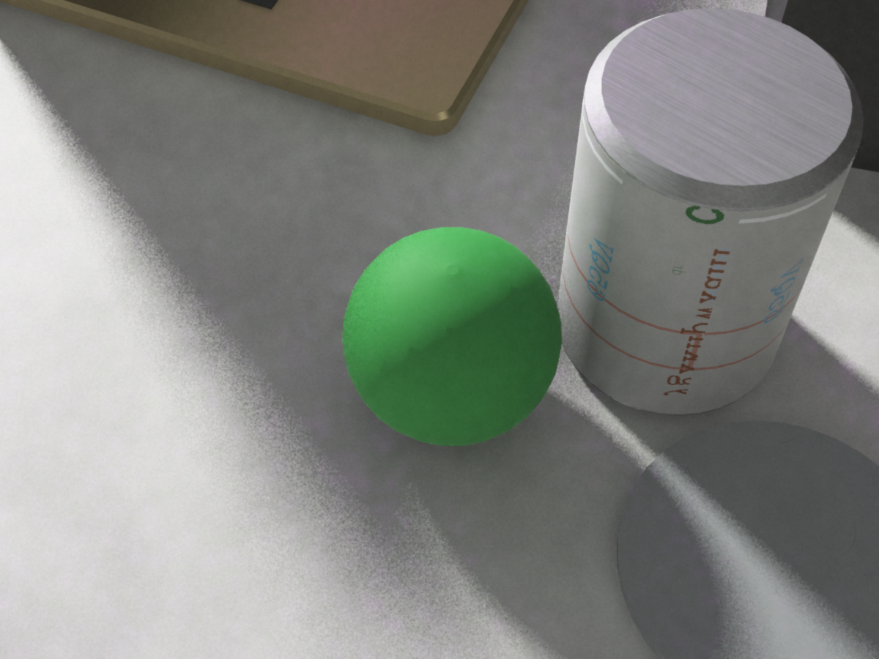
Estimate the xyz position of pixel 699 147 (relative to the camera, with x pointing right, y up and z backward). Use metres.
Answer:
(0.067, 0.047, -0.314)

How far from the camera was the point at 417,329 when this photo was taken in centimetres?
34.2

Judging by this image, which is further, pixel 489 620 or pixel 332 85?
pixel 332 85

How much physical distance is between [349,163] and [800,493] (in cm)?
20.1

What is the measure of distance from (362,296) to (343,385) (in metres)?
0.055

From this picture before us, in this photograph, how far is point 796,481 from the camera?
37.8cm

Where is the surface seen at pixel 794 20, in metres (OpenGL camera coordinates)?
(0.119, 0.103, -0.410)

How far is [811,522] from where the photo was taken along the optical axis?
37.0 cm

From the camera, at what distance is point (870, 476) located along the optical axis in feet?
1.243

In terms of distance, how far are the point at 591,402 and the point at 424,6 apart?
187 mm

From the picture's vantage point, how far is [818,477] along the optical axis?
379mm

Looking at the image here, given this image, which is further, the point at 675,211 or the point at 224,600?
the point at 224,600

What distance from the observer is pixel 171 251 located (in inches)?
17.16

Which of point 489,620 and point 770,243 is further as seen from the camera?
point 489,620

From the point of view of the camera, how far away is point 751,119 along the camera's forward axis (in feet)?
1.049

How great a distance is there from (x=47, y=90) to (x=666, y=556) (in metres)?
0.298

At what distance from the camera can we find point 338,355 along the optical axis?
0.410m

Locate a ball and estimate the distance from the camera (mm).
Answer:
(452, 336), 341 mm
